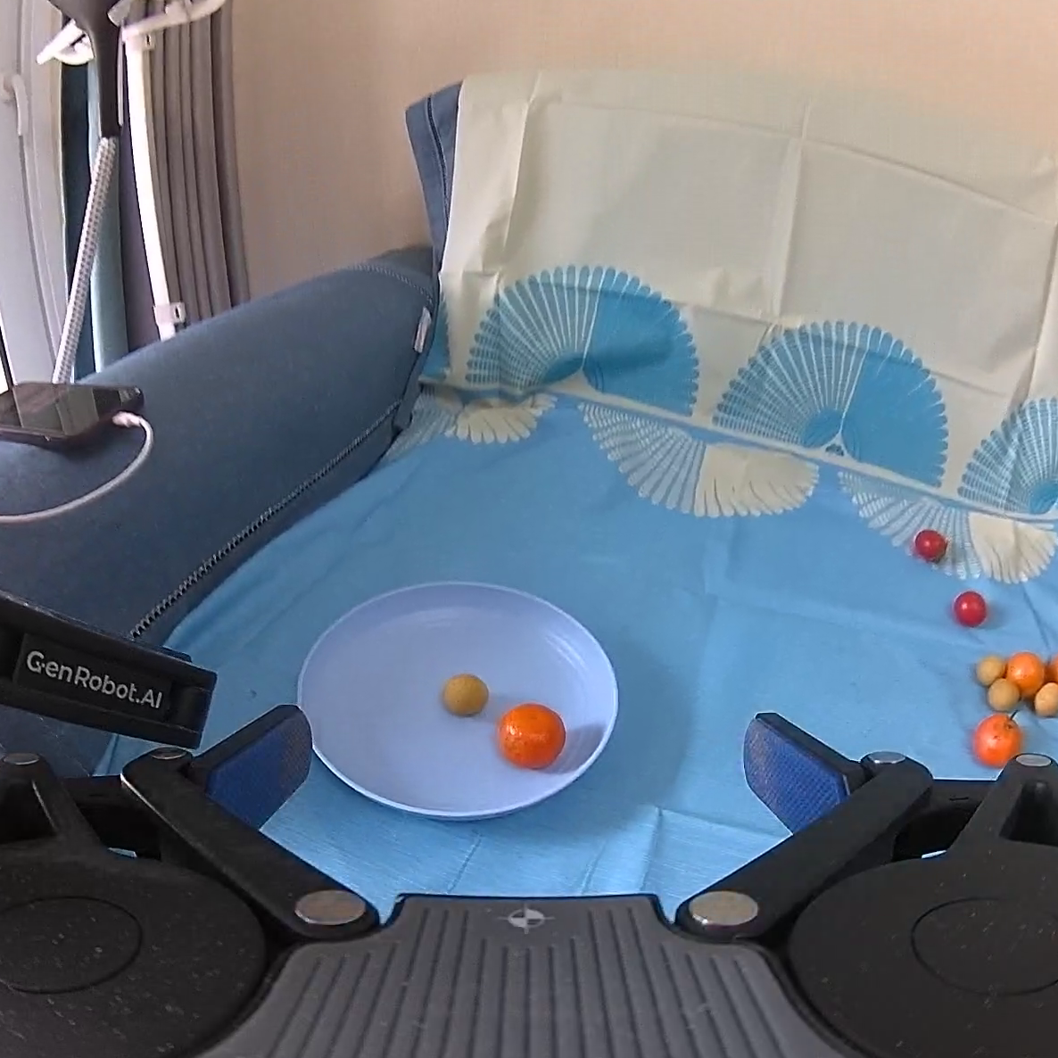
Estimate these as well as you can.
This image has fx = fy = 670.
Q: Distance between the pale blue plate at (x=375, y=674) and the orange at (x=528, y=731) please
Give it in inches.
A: 4.7 inches
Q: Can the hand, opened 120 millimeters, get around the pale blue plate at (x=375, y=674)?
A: no
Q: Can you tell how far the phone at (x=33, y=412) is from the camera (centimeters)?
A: 38.6 centimeters
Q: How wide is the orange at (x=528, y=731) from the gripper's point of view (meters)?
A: 0.039 meters
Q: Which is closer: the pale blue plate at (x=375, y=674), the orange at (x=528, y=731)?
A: the orange
